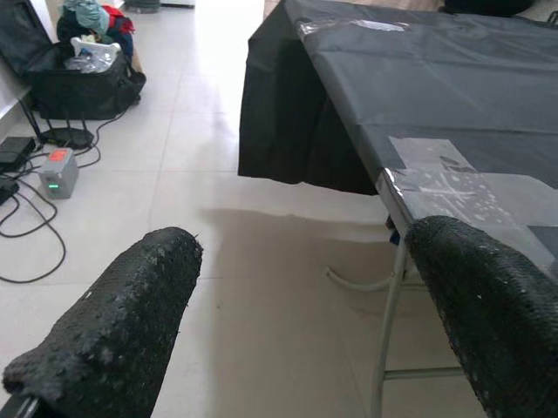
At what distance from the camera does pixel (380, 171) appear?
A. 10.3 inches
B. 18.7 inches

A.

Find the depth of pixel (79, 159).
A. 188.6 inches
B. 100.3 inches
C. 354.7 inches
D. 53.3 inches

D.

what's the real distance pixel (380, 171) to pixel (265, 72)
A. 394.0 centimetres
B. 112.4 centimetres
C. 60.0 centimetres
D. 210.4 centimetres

C.

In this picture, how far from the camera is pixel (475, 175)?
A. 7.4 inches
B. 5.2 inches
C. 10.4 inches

C.

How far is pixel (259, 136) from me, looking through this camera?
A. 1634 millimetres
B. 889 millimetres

B.

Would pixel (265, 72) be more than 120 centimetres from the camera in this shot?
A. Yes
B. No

B.

